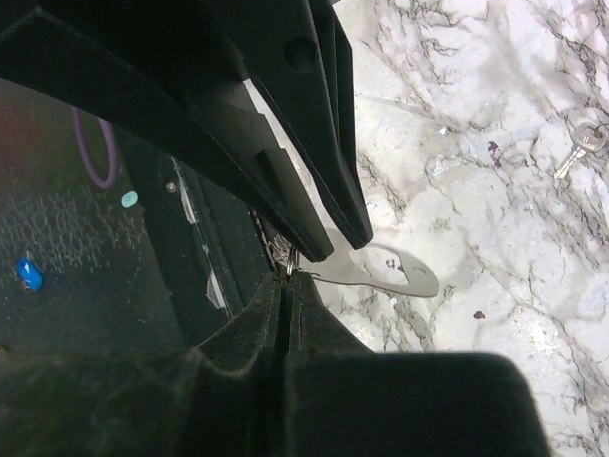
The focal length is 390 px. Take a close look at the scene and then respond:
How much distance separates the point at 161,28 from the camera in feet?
0.325

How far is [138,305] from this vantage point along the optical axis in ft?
1.477

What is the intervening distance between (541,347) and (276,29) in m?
0.357

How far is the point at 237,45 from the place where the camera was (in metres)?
0.088

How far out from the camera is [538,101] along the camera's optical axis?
34.1cm

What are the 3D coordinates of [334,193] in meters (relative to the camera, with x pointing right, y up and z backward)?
(0.010, 0.012, -0.129)

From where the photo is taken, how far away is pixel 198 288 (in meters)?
0.429

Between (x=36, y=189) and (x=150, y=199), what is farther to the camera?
(x=36, y=189)

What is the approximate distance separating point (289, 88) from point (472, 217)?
0.979 feet

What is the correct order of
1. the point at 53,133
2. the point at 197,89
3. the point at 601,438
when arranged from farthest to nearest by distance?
1. the point at 53,133
2. the point at 601,438
3. the point at 197,89

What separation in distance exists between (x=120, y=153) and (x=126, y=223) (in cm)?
8.4

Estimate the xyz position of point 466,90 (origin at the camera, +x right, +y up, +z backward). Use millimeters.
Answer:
(150, 128, -358)

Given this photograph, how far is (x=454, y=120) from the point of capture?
14.18 inches

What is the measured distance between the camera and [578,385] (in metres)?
0.325

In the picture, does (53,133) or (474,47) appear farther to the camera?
(53,133)

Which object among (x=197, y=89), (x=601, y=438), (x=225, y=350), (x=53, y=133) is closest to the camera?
(x=225, y=350)

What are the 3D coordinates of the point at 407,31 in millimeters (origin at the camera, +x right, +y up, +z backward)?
(100, 191, -375)

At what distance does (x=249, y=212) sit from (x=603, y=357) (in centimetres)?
34.6

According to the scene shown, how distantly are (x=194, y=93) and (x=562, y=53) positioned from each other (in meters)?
0.367

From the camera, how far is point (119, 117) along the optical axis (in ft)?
0.321

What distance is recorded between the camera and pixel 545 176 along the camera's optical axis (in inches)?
13.27

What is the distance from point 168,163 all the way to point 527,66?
14.71 inches

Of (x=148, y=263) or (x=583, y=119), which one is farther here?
(x=148, y=263)
